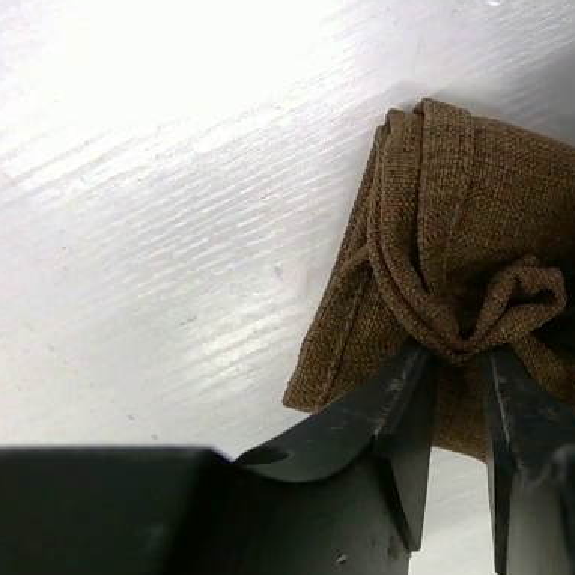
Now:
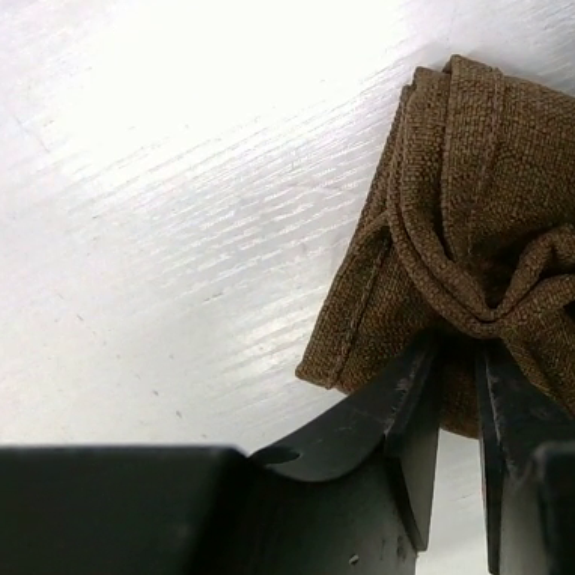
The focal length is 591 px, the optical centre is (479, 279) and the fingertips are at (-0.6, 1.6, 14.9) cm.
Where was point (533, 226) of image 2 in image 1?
[504, 255]
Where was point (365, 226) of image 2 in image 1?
[345, 259]
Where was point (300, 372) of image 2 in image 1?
[287, 401]
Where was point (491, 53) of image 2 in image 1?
[455, 85]
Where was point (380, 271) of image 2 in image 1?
[361, 301]
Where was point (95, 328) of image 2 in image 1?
[67, 357]
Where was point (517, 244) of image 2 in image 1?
[487, 271]
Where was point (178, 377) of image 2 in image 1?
[154, 401]
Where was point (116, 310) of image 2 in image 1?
[89, 339]
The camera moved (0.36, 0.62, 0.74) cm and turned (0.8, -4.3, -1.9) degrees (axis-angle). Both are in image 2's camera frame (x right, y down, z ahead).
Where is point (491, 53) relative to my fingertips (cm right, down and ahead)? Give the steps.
Same point in image 1: (455, 85)
Lens distortion: small
With the camera's turn undone = (455, 85) rotated by (-0.8, 4.3, 1.9) degrees = (506, 94)
Disparity in y = 94 - 53 = 41 px
Pixels from centre = 94 - 279 = -185 px
Depth = (focal length * move down - pixels from centre * move ahead) / disparity = (591 * 0.62 - (-185) * 0.74) / 41 = (366.42 - (-136.9)) / 41 = 503.32 / 41 = 12.3 cm
Right of the camera = (x - centre x) * depth / focal length = (491 - 479) * 12.3 / 591 = 0.2 cm
Down from the camera = (y - centre y) * depth / focal length = (53 - 279) * 12.3 / 591 = -4.7 cm
From the fingertips = (right, down, depth) - fingertips = (0.2, -4.7, 12.3) - (-0.6, 1.6, 14.9) = (0.8, -6.3, -2.6) cm
Between the fingers? no
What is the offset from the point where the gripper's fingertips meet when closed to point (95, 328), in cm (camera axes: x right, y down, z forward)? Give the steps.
Same point in image 1: (67, 357)
Lens distortion: small
With the camera's turn undone = (67, 357) rotated by (-0.8, 4.3, 1.9) degrees = (127, 349)
Disparity in x = 127 - 95 = 32 px
Pixels from centre = 127 - 479 = -352 px
Depth = (focal length * move right - pixels from centre * move ahead) / disparity = (591 * 0.36 - (-352) * 0.74) / 32 = (212.76 - (-260.48)) / 32 = 473.24 / 32 = 14.8 cm
Right of the camera: about -9.8 cm
Down from the camera: about 1.3 cm
From the fingertips = (right, down, depth) - fingertips = (-9.8, 1.3, 14.8) - (-0.6, 1.6, 14.9) = (-9.2, -0.3, -0.1) cm
Between the fingers? no
